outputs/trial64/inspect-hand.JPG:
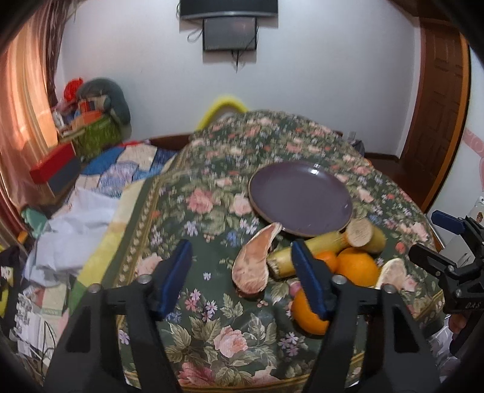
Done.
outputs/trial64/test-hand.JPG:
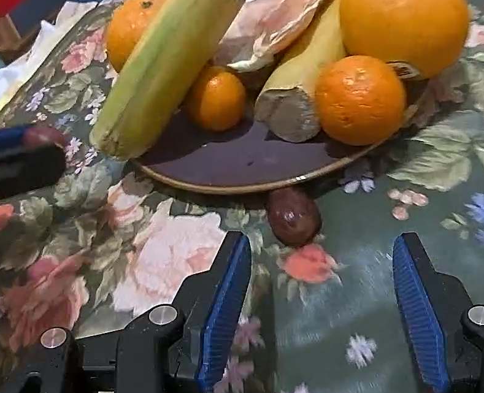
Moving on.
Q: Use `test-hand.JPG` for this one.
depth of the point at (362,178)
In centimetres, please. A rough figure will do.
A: 16 cm
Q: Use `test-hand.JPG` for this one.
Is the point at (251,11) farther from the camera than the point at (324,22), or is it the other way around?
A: the point at (251,11)
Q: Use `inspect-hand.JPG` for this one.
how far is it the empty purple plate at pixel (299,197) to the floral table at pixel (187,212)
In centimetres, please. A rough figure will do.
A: 20 cm
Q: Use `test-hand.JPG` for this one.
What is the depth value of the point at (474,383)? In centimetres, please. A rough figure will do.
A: 6 cm
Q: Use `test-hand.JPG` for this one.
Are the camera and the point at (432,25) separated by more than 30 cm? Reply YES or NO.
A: NO
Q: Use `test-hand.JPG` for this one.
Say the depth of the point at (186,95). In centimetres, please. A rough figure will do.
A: 19 cm
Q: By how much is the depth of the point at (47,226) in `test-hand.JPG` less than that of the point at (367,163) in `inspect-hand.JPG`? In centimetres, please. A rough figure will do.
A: 25 cm
